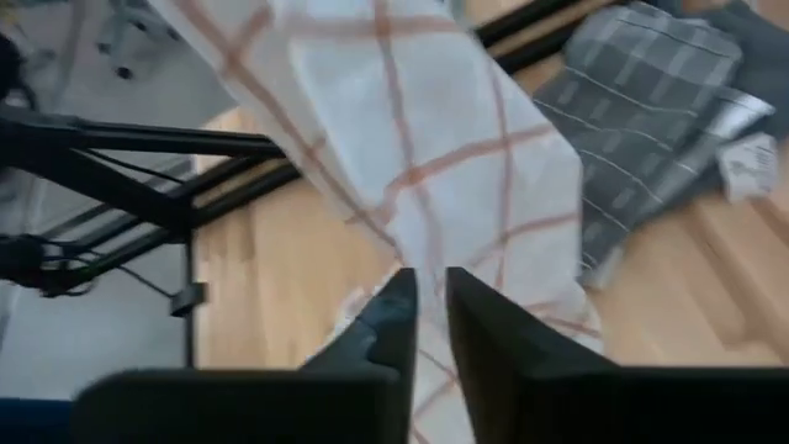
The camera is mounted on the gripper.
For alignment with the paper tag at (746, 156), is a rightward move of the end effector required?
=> yes
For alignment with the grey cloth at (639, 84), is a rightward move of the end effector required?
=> yes
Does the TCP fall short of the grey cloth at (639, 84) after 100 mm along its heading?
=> yes
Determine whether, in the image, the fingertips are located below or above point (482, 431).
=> In the image, the fingertips are above point (482, 431).
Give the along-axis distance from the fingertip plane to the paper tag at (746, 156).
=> To be level with the paper tag at (746, 156), the gripper must still advance 206 mm.
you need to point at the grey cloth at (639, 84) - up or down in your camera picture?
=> In the camera picture, the jaws need to travel toward the grey cloth at (639, 84) by going up.
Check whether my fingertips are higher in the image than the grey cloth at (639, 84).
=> No.
